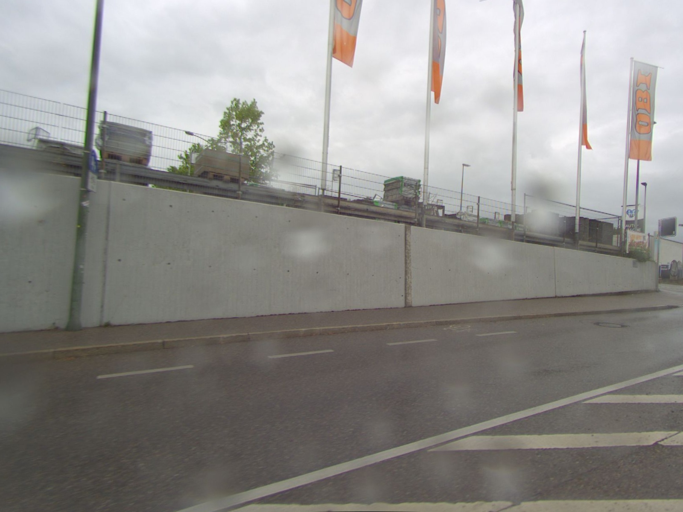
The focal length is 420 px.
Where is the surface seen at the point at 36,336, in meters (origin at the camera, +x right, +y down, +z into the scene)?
(-4.93, 1.25, 7.18)

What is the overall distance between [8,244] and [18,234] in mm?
202

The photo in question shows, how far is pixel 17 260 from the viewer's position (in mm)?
7153

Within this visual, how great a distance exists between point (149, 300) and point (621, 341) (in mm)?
8576

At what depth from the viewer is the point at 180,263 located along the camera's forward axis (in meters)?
8.37

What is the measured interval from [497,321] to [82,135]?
8.50 meters

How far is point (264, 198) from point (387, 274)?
359 centimetres

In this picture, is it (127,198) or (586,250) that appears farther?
(586,250)

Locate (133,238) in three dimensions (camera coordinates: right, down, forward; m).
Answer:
(-3.79, -0.31, 7.99)

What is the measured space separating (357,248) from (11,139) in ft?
23.1

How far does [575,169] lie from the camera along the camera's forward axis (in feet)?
53.8

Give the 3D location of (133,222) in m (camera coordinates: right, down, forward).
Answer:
(-3.80, -0.59, 8.02)

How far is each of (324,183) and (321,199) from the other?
576mm

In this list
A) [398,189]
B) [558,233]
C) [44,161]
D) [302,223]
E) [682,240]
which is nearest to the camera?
[44,161]

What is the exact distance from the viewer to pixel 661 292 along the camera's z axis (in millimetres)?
16760

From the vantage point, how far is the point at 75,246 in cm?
724

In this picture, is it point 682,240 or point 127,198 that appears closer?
point 127,198

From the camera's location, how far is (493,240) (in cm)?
1319

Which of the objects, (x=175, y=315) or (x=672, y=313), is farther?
(x=672, y=313)

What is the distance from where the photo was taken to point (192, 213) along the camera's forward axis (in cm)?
857

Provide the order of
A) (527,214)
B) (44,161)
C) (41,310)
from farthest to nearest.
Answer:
(527,214) > (44,161) > (41,310)

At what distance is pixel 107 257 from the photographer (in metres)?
7.76

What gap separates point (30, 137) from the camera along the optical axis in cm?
805
